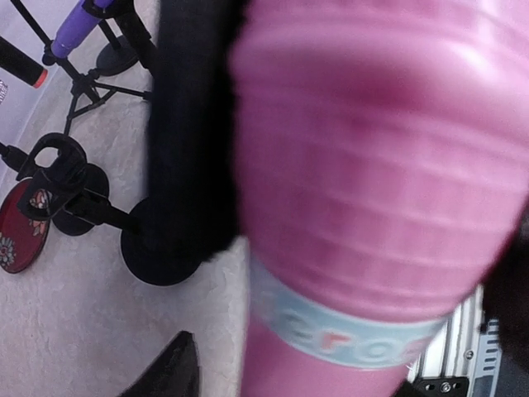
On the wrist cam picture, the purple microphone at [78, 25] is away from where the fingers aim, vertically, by 14.4 centimeters up.
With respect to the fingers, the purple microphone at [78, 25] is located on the left.
